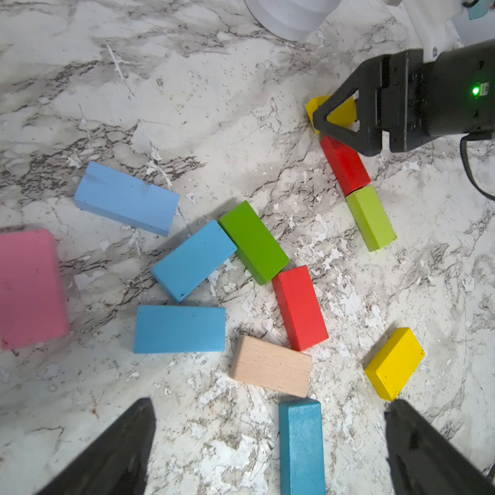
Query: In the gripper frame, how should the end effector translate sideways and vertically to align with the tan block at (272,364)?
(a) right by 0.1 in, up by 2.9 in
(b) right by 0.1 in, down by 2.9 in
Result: (b) right by 0.1 in, down by 2.9 in
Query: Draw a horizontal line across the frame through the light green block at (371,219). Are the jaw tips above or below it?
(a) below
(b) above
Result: (a) below
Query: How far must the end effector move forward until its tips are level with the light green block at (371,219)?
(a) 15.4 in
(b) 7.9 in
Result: (b) 7.9 in
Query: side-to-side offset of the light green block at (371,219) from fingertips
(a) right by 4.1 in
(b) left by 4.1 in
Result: (a) right by 4.1 in
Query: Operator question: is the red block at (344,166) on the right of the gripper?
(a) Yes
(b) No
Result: (a) Yes
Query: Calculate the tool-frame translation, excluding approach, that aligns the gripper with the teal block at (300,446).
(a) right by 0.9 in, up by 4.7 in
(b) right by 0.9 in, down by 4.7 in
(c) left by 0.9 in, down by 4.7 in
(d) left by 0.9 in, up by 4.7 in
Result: (b) right by 0.9 in, down by 4.7 in
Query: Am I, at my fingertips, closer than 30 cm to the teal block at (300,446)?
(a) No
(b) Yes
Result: (b) Yes
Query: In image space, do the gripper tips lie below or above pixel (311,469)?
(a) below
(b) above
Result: (b) above
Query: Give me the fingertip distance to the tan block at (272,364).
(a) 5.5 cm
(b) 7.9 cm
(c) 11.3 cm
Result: (c) 11.3 cm
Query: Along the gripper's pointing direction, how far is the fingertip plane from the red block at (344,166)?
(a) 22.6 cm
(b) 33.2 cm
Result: (a) 22.6 cm
